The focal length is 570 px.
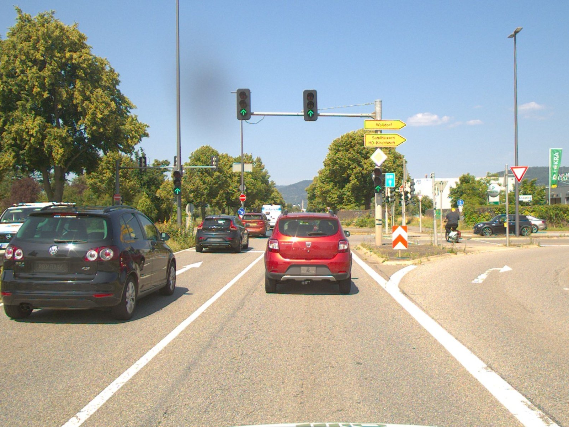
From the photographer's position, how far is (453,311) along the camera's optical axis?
913 centimetres

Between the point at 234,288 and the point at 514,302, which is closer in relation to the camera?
the point at 514,302

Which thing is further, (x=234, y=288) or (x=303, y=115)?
(x=303, y=115)

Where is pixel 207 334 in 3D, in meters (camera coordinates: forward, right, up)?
(7.38, -0.98, -1.47)

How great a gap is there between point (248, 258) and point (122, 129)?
3120 centimetres

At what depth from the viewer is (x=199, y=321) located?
8.29 m

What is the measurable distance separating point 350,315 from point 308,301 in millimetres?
1548

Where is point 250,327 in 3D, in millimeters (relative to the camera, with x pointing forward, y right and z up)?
(7924, -458, -1491)

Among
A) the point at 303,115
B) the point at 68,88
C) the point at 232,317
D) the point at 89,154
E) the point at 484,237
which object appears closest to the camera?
the point at 232,317

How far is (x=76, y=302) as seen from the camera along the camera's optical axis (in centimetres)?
744

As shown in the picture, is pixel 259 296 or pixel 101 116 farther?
pixel 101 116

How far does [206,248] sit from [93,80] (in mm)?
31838

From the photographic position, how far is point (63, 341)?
23.2ft

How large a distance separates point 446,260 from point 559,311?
977 centimetres

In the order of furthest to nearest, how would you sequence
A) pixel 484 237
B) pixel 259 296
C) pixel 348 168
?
pixel 348 168 > pixel 484 237 > pixel 259 296

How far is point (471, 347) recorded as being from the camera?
6.60m

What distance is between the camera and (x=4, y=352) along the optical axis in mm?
6473

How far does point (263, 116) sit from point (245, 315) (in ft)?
63.4

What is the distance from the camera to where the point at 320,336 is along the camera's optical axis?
7.39 m

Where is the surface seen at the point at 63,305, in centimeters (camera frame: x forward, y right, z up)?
(740, -279, -111)

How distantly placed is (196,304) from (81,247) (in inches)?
111

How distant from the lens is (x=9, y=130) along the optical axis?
42973mm

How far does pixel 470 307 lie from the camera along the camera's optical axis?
9620 mm
